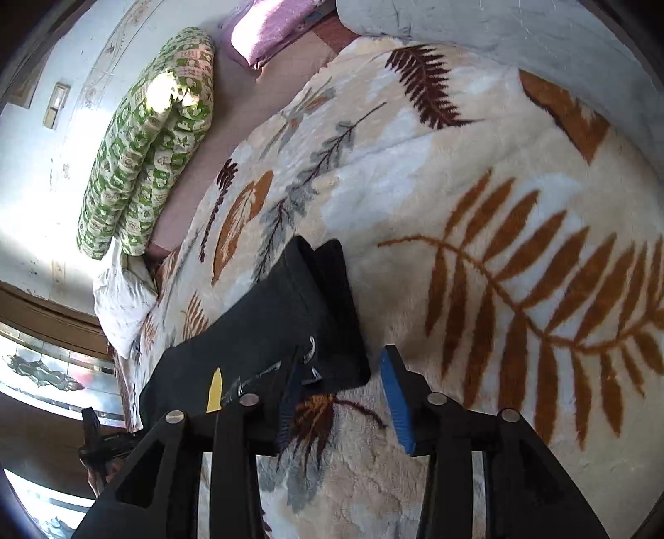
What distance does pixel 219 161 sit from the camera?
1.455 ft

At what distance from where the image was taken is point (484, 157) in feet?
0.407

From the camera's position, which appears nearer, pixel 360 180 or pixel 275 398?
pixel 275 398

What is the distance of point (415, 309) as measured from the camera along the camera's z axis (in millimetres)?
131

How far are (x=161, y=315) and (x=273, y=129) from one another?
0.476 meters

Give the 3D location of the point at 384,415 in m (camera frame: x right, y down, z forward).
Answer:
(0.024, 0.069, 0.121)

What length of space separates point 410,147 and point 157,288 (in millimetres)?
687

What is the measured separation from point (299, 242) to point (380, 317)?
0.244 feet

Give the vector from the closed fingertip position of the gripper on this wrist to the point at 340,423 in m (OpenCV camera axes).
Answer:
(0.000, 0.046, 0.008)

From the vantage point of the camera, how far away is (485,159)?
0.404ft

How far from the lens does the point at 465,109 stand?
14.2cm

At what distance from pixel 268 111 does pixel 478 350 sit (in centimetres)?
50.4

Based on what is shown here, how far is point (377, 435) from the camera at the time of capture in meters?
0.118

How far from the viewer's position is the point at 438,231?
13.4 centimetres

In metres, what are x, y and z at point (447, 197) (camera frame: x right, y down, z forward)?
(0.064, -0.052, 0.135)

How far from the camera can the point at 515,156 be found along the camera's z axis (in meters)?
0.110

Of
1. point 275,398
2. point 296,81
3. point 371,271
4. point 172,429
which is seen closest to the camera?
point 172,429

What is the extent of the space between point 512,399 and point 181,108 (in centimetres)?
52.8

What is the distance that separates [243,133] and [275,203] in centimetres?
28.1

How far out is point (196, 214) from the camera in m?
0.503

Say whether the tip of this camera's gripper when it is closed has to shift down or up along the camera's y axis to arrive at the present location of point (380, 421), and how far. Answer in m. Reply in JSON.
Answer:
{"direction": "down", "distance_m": 0.036}

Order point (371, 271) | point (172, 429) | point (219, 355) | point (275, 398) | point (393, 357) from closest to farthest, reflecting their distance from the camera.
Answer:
point (172, 429)
point (275, 398)
point (393, 357)
point (371, 271)
point (219, 355)

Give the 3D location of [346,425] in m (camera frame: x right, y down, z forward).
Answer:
(0.005, 0.082, 0.134)

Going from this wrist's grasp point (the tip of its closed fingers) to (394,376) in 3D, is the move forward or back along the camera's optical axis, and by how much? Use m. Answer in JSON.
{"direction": "back", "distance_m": 0.037}

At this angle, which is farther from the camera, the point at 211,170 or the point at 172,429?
the point at 211,170

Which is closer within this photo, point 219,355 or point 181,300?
point 219,355

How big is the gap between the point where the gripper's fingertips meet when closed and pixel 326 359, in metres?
0.015
